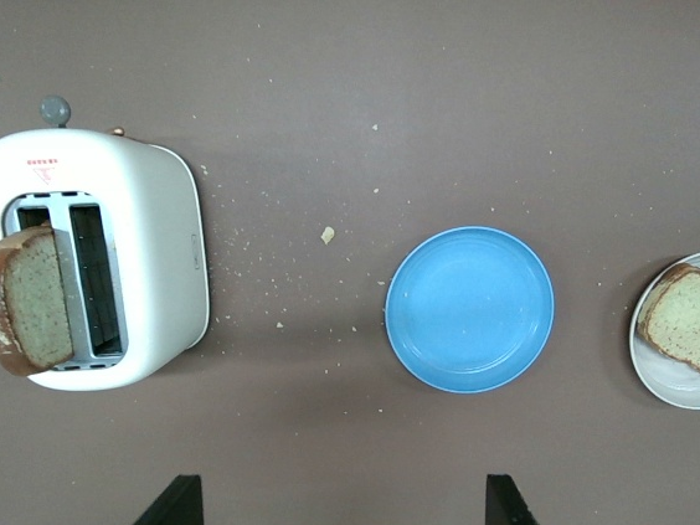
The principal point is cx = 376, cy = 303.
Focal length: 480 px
Input: Please state where the toaster is relative to the camera as three numbers (x, y, z) in cm, using axes x right, y down, z forward.
Output: (-21.3, -8.7, 39.3)
Input: Express the slice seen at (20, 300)'s location in a fingertip-centered frame whose axes match the camera (x right, y down, z forward). Units: cm.
Output: (-24.9, -6.4, 18.2)
